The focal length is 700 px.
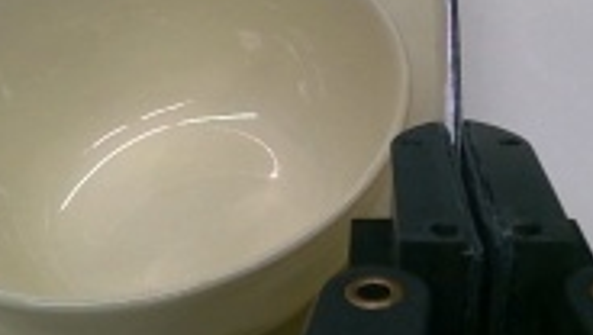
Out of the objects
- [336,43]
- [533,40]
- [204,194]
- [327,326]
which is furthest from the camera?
[204,194]

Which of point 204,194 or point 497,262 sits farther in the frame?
point 204,194

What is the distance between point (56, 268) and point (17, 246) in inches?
0.49

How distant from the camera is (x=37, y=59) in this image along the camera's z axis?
0.206 meters

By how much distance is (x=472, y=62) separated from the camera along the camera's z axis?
165 mm

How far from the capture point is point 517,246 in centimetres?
7.4

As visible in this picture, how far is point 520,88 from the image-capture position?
0.163m

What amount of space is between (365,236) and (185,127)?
6.43 inches

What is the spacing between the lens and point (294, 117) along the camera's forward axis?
9.07 inches

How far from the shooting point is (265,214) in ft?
0.716

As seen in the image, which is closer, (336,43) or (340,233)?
(340,233)

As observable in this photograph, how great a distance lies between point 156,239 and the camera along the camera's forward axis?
0.216 metres

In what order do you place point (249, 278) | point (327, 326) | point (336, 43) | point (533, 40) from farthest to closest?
point (336, 43), point (533, 40), point (249, 278), point (327, 326)

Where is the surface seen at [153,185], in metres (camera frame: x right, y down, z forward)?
(-0.044, 0.005, 0.229)

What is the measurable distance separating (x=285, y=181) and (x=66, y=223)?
67 mm

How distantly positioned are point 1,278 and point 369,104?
0.106 metres

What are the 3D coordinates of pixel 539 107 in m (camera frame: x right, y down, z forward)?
(0.058, -0.014, 0.161)

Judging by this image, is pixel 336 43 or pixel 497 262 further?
pixel 336 43

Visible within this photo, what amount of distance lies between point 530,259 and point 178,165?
0.171 m

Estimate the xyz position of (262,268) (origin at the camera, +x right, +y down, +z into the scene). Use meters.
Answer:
(-0.006, 0.020, 0.141)

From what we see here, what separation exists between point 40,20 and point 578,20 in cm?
14.7

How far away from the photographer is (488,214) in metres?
0.082

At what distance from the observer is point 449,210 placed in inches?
3.22
